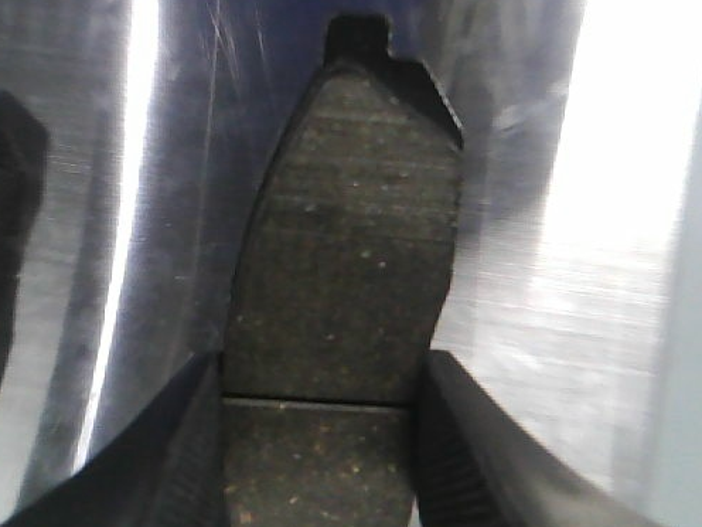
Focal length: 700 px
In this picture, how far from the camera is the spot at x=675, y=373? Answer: around 212mm
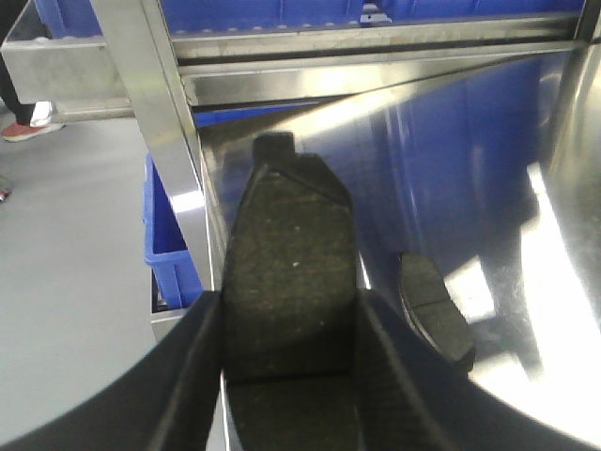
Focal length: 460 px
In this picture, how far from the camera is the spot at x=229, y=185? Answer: around 508mm
